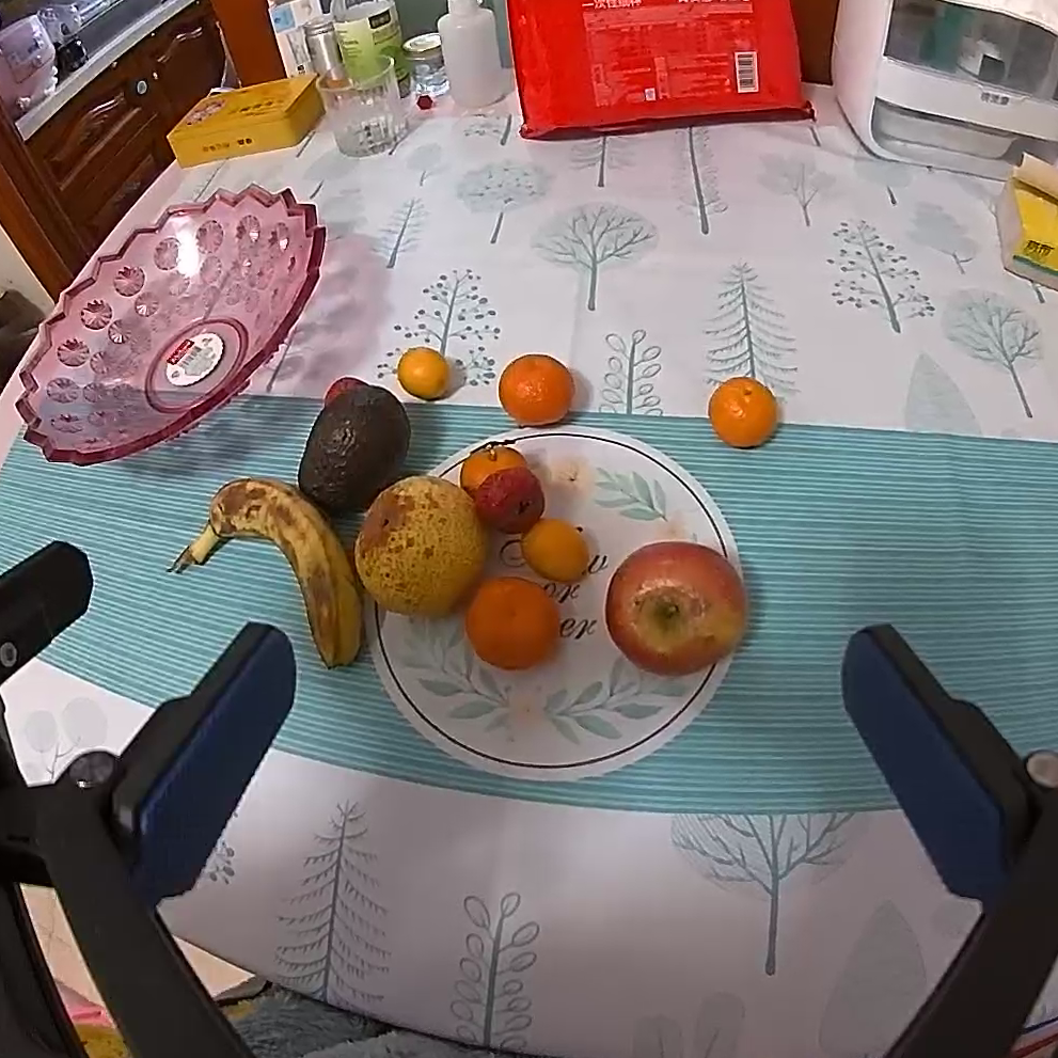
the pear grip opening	6.6 cm.
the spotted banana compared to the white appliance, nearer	The spotted banana.
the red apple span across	6.5 cm.
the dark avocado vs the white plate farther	The dark avocado.
